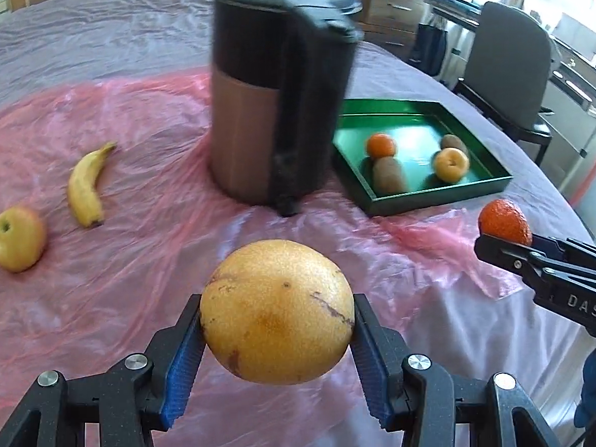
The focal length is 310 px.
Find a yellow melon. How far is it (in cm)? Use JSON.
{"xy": [276, 311], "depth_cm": 8.4}
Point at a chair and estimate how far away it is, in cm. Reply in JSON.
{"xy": [509, 57], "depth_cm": 82.1}
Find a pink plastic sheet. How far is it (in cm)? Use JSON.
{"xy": [132, 285], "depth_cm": 25.7}
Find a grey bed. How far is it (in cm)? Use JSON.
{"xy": [111, 31], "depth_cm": 75.2}
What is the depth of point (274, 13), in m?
0.186
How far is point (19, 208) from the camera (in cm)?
24.8
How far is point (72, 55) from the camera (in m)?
0.608
